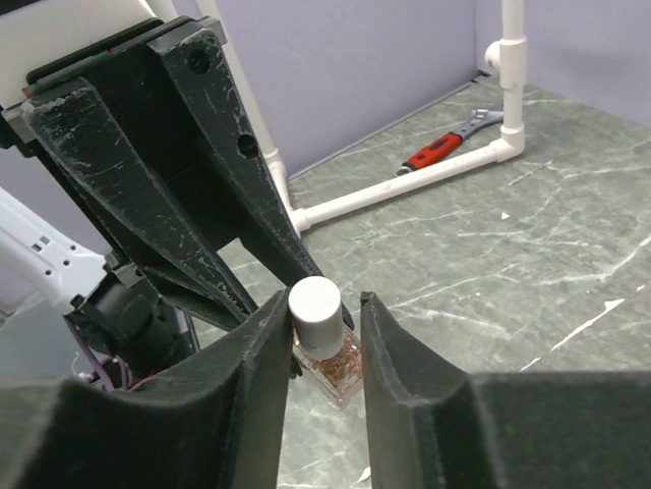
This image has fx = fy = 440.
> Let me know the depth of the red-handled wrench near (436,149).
27.9 inches
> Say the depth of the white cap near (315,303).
5.1 inches
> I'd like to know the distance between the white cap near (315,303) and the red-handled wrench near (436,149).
24.9 inches
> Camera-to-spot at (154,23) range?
6.0 inches
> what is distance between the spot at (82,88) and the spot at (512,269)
19.4 inches
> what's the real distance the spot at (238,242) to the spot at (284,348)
23.8 inches
